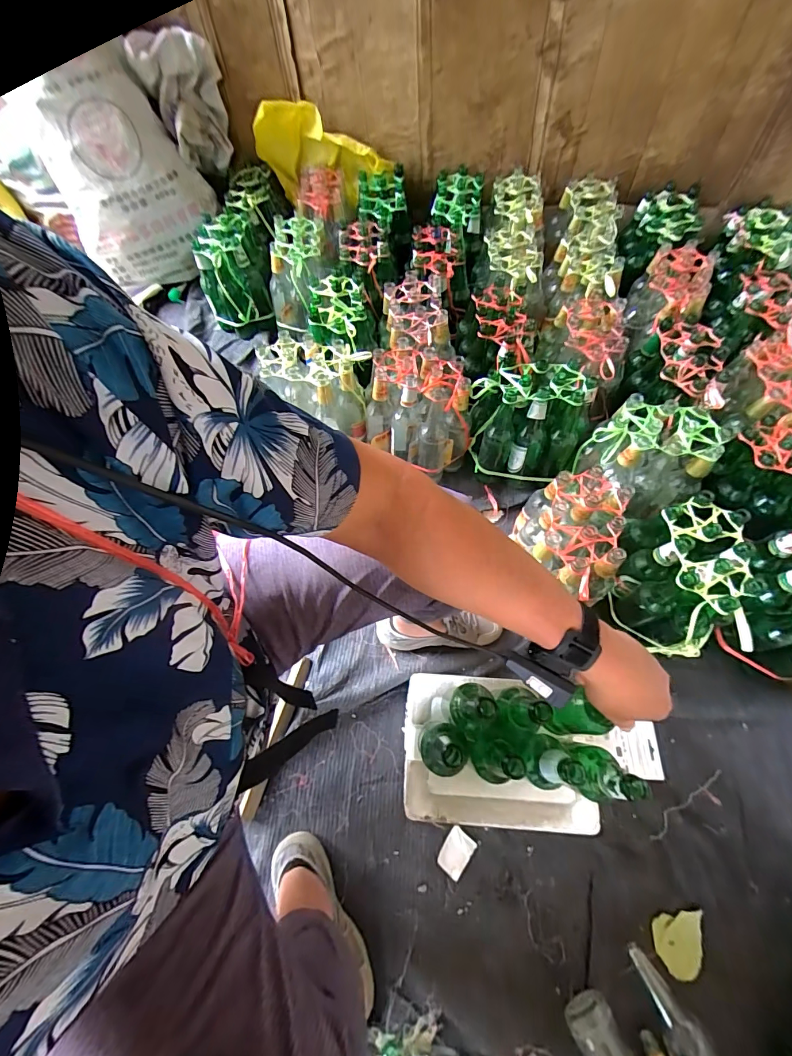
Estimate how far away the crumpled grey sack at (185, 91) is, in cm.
106.4
